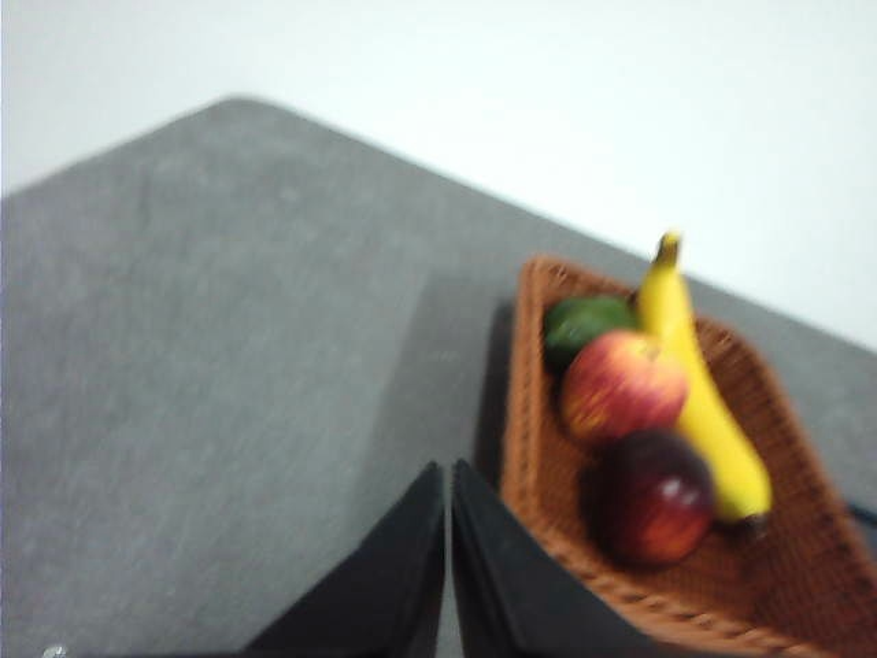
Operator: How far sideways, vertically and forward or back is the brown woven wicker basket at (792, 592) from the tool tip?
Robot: 17.3 centimeters to the right; 16.5 centimeters down; 14.5 centimeters forward
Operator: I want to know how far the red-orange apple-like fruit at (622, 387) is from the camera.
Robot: roughly 35.4 centimeters
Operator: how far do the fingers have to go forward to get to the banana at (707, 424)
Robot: roughly 23.6 centimeters
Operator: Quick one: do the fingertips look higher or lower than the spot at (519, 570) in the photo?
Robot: higher
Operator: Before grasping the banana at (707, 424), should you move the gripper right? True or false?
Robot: true
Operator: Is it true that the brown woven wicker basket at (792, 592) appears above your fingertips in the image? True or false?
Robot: false
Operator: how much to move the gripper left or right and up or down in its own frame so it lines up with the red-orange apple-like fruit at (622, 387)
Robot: 9.8 centimeters to the right; 8.4 centimeters down
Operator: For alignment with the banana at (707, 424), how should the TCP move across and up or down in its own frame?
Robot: 15.9 centimeters to the right; 11.9 centimeters down
